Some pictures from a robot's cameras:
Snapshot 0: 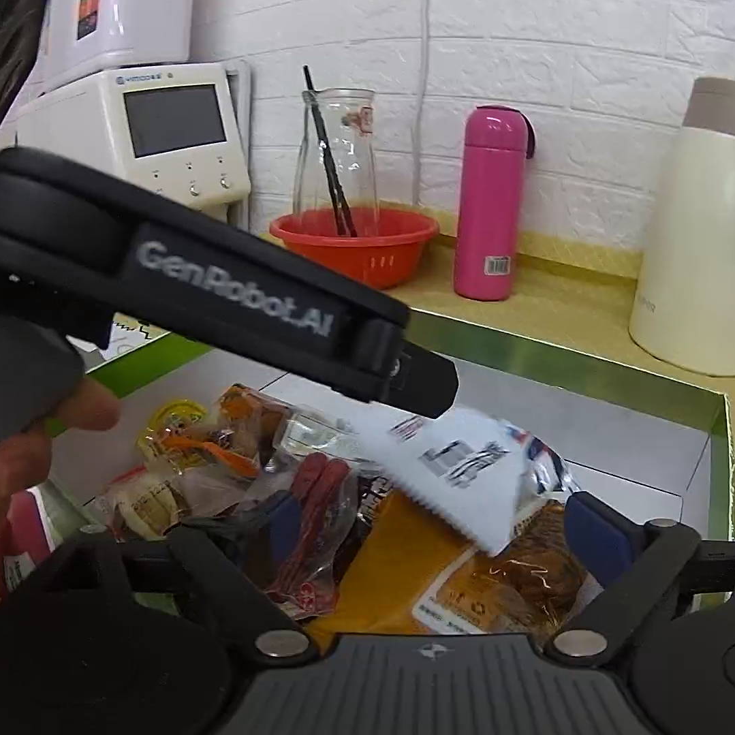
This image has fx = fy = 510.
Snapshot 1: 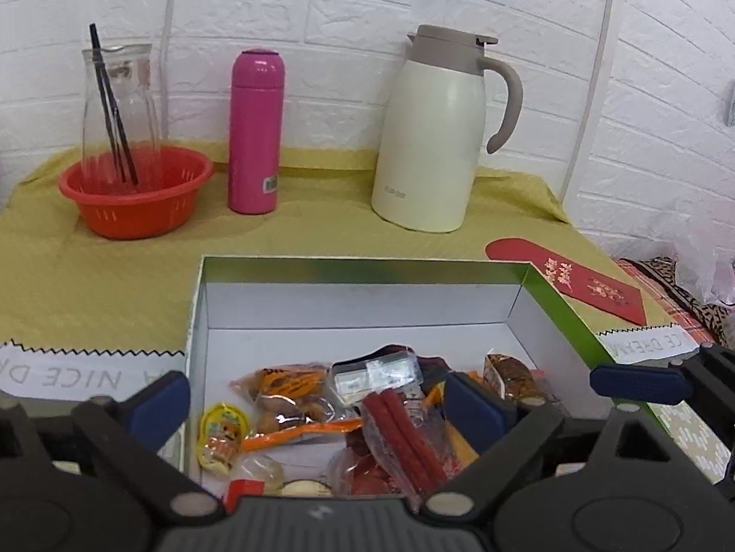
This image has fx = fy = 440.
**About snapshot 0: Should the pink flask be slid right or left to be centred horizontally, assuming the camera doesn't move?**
Left

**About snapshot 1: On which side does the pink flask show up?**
Left

